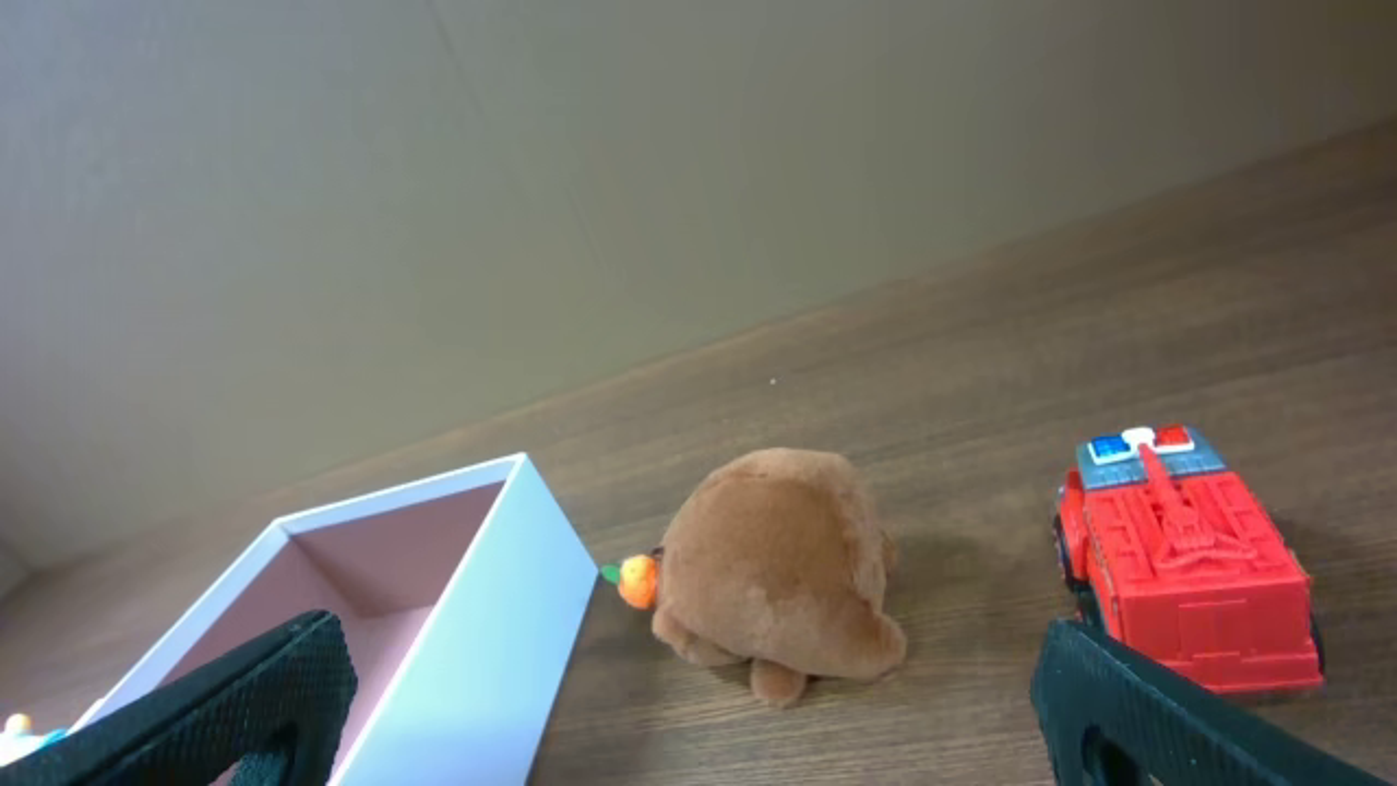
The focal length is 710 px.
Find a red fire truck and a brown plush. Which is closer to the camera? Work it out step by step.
Red fire truck: at (1184, 555), depth: about 20.3 cm
Brown plush: at (778, 579), depth: about 26.7 cm
Comparison: 20.3 < 26.7
Answer: red fire truck
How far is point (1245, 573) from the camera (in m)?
0.195
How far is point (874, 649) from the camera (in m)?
0.281
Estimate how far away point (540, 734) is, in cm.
32.4
